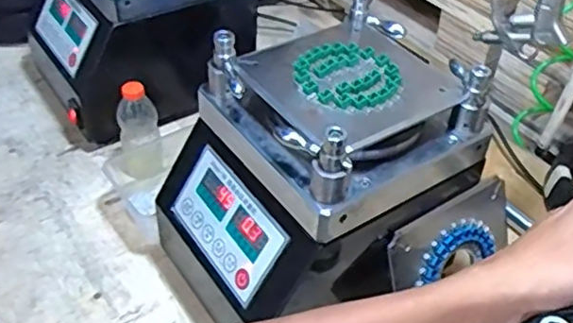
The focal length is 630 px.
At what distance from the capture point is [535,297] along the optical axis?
1.219 ft

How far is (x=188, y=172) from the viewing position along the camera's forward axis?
26.96 inches

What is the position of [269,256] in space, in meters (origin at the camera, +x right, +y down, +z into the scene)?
(-0.015, 0.088, 0.588)

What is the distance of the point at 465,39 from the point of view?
1.139 meters

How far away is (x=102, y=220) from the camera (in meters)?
0.831

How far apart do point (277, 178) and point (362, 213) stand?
84 millimetres

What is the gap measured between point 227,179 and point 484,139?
0.262 metres

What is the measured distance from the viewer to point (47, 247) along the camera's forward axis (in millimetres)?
793

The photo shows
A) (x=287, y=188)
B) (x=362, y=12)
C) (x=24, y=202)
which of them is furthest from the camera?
(x=24, y=202)

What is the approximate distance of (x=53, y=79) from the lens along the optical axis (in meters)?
1.075

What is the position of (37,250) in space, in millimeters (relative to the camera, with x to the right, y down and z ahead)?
(-306, 109, 792)

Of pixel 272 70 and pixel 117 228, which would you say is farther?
pixel 117 228

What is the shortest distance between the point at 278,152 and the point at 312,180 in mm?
57

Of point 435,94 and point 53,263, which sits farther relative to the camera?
point 53,263

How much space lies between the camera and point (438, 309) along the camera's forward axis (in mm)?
373

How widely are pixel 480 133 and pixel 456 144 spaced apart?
0.029 metres

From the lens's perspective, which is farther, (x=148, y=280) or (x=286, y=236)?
(x=148, y=280)

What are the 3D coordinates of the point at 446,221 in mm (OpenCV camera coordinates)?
(166, 62, 648)

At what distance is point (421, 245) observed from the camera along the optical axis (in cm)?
63.1

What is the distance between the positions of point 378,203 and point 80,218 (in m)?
0.445

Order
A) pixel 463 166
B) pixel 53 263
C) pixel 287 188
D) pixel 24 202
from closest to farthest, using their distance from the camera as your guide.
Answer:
1. pixel 287 188
2. pixel 463 166
3. pixel 53 263
4. pixel 24 202

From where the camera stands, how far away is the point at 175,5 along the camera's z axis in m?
0.864

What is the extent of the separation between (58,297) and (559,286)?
569 millimetres
